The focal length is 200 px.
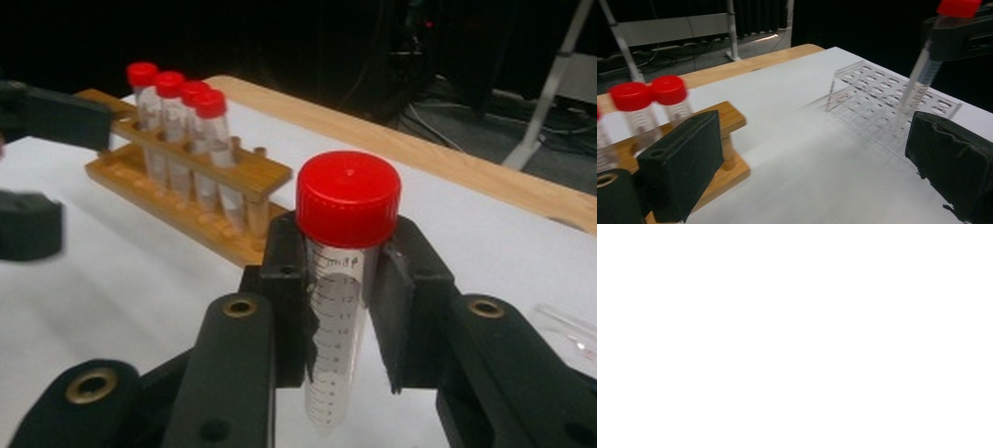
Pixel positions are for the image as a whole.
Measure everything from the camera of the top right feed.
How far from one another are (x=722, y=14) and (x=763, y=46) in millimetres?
610

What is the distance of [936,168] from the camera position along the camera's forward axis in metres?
0.072

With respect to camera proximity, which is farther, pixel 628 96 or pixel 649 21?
pixel 649 21

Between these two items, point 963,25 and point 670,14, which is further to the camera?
point 670,14

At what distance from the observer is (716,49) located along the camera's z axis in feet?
6.423

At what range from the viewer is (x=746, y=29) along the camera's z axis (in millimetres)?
2233

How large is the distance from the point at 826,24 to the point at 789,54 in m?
0.923

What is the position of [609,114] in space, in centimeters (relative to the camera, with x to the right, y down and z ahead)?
(-27.0, 0.3, 29.3)

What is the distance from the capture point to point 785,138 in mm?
286

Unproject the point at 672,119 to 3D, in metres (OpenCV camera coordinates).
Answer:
(-0.088, 0.005, 0.145)

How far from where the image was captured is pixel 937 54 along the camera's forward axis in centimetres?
14.4

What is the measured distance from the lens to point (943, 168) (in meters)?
0.069

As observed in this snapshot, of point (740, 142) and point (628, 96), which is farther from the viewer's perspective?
point (740, 142)

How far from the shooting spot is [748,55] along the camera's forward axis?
192.0cm

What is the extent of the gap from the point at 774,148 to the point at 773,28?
243.4 cm

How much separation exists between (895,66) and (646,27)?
5.092 feet

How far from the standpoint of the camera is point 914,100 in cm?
18.1
